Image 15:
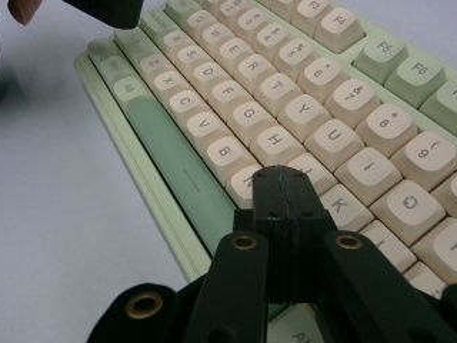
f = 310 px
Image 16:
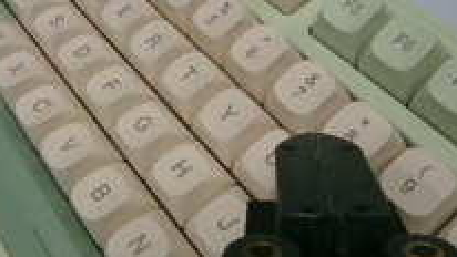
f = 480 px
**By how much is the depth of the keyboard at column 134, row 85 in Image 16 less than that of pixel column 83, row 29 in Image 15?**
120 millimeters

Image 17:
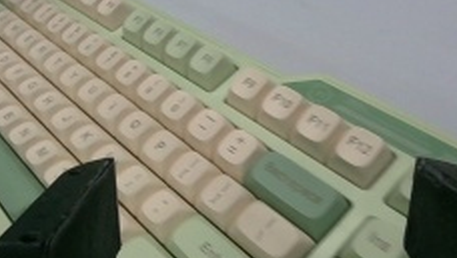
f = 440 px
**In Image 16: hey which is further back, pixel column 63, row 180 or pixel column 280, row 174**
Pixel column 63, row 180

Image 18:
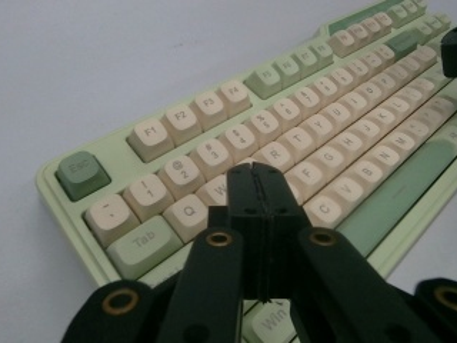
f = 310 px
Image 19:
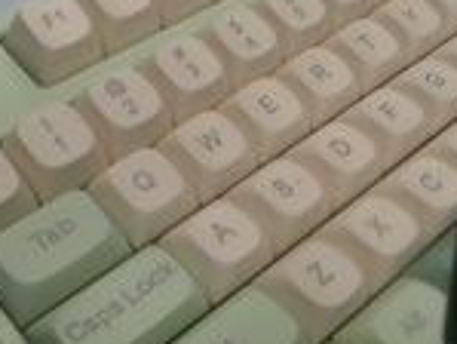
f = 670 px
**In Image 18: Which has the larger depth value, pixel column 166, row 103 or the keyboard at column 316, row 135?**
Pixel column 166, row 103

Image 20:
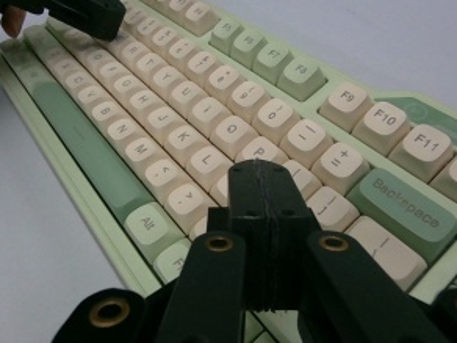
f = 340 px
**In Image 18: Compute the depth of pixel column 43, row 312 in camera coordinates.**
135 millimeters

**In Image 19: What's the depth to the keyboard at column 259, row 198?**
143 millimeters

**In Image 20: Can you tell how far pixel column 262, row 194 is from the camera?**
82 millimeters

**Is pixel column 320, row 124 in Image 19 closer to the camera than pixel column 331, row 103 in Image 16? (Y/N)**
N

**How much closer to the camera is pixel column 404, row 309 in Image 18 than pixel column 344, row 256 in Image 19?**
89 millimeters

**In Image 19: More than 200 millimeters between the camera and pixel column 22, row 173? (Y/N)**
N

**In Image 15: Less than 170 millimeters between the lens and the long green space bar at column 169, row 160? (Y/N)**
Y

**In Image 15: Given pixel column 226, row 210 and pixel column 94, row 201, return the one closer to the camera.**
Pixel column 226, row 210

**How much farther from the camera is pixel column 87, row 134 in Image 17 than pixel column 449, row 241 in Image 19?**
49 millimeters

